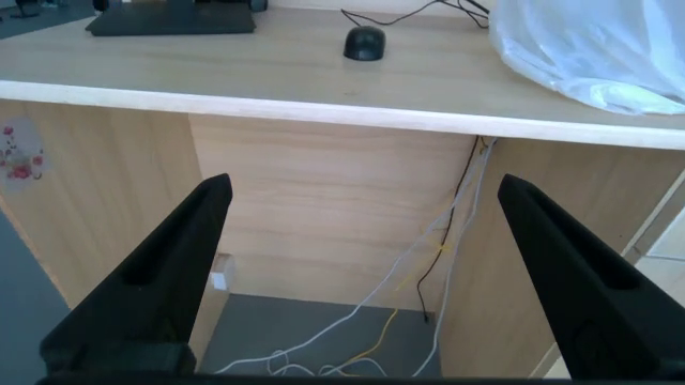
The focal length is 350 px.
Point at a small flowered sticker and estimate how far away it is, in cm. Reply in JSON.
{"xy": [21, 153], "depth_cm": 46.6}
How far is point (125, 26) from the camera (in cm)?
49.4
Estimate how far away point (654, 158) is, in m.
0.361
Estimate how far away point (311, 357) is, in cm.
106.3
